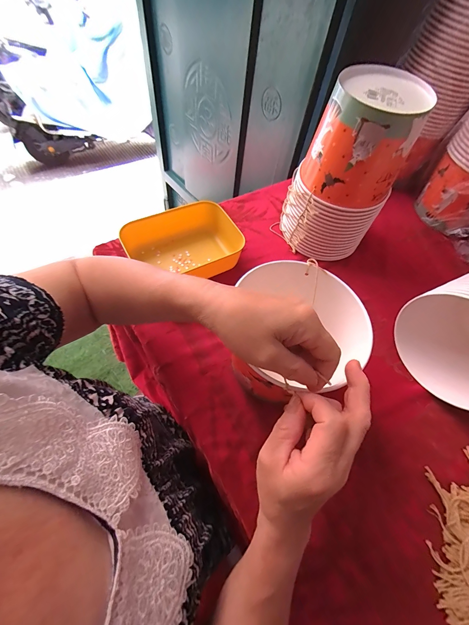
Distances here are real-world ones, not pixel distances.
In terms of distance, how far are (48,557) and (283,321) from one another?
8.23 inches

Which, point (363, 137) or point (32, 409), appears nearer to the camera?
point (32, 409)

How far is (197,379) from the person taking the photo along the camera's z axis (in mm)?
391

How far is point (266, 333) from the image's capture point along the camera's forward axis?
8.06 inches

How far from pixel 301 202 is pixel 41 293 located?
1.356 ft

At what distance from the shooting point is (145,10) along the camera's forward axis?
840 millimetres

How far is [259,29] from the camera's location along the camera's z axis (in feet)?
1.94

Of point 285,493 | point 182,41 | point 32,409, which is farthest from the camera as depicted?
point 182,41

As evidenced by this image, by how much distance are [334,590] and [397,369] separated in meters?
0.29

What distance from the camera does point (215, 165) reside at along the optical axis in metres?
0.93

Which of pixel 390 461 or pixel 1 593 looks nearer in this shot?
pixel 1 593

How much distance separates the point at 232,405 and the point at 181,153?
114.0 cm

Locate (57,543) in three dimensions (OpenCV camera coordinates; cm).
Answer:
(-11.1, 14.4, 16.8)

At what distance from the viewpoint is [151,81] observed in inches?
38.81

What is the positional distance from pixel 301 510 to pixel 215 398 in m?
0.18

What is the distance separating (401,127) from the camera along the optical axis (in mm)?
344

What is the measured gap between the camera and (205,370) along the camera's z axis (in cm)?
39.7

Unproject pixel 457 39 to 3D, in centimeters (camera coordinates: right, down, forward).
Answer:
(37.5, -46.1, 45.4)

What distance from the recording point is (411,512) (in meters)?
0.33

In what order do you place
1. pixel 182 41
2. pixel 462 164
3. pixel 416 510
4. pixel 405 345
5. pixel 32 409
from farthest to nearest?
1. pixel 182 41
2. pixel 462 164
3. pixel 405 345
4. pixel 416 510
5. pixel 32 409

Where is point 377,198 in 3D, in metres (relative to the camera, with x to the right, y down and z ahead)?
(0.229, -0.184, 0.432)

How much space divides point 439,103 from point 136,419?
2.495 ft

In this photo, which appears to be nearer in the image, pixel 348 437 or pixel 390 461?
pixel 348 437
